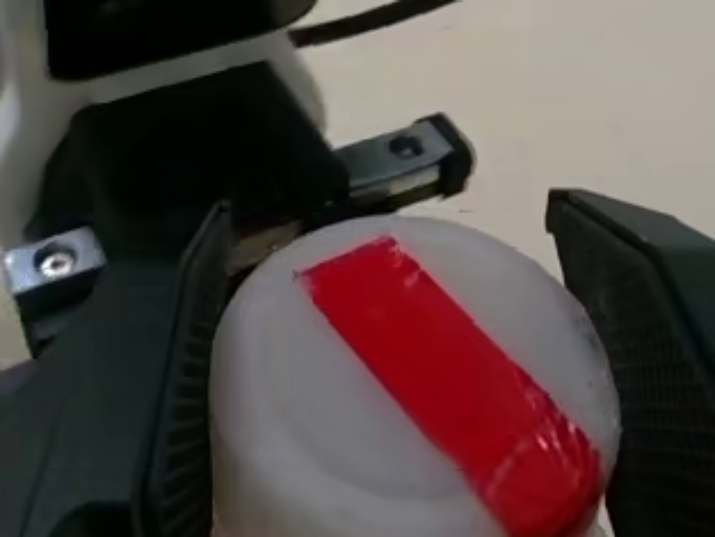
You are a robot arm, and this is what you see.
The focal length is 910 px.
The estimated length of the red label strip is 0.030 m.
